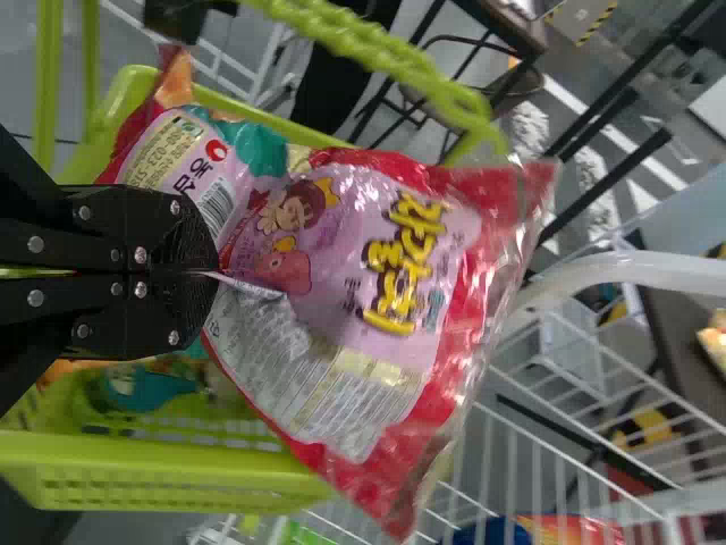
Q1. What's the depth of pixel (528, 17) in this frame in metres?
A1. The distance from the camera to pixel (528, 17) comes out to 1.30 meters.

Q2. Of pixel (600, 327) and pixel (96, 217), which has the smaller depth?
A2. In this photo, of pixel (600, 327) and pixel (96, 217), the one closer to the camera is pixel (96, 217).

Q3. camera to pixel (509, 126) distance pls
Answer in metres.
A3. The distance from the camera to pixel (509, 126) comes out to 3.44 meters.

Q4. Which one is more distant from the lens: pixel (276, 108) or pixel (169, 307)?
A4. For pixel (276, 108) versus pixel (169, 307), the deeper object is pixel (276, 108).

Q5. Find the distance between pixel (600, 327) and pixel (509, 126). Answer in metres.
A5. The segment joining pixel (600, 327) and pixel (509, 126) has a length of 1.90 meters.

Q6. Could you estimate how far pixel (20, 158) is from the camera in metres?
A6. The distance from the camera to pixel (20, 158) is 0.09 meters.

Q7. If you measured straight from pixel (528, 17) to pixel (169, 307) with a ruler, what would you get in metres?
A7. The Euclidean distance from pixel (528, 17) to pixel (169, 307) measures 1.48 meters.

